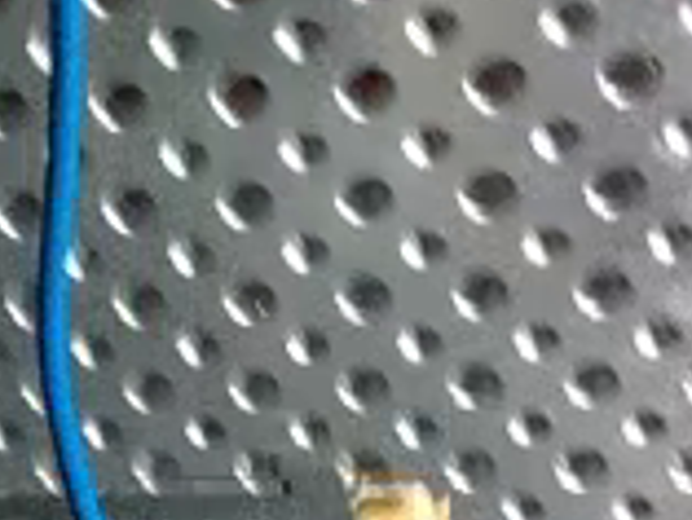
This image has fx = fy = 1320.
**What is the depth value of the spot at pixel 641,394?
(a) 33 in
(b) 10 in
(c) 22 in
(d) 15 in**
(b)

**Distance of the spot at pixel 645,244 from the lens?
(a) 29 in
(b) 9 in
(c) 16 in**
(b)

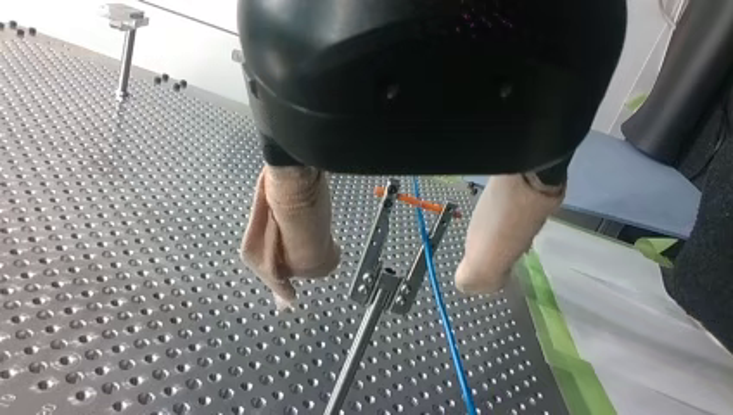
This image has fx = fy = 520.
**What is the depth value of the spot at pixel 83,75?
(a) 15 in
(b) 28 in**
(b)

**Distance of the spot at pixel 92,25 from the lens?
(a) 65 in
(b) 37 in**
(b)

